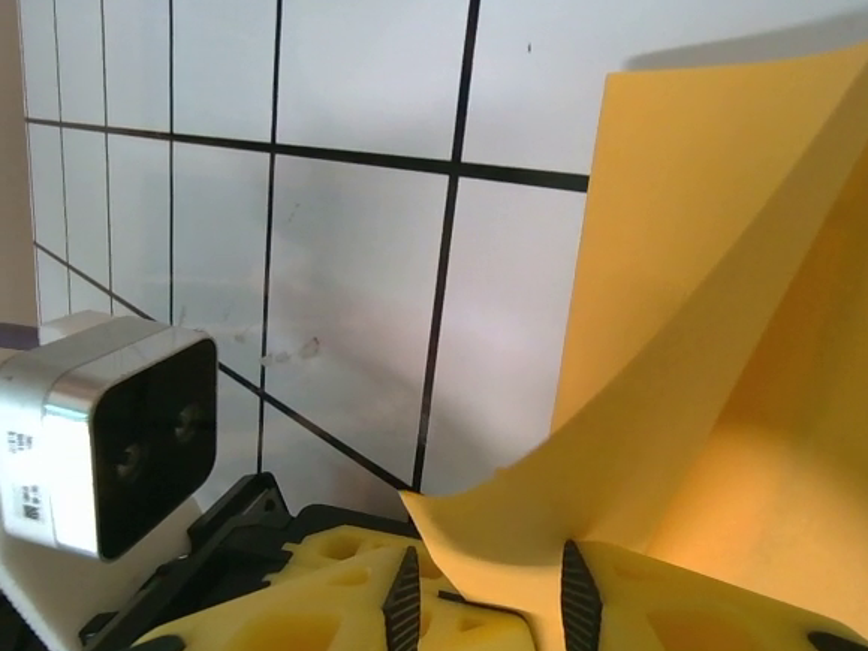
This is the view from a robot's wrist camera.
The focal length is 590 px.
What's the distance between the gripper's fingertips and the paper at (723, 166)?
about 3.4in
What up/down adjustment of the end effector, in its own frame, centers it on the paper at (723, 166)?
up 2.2in
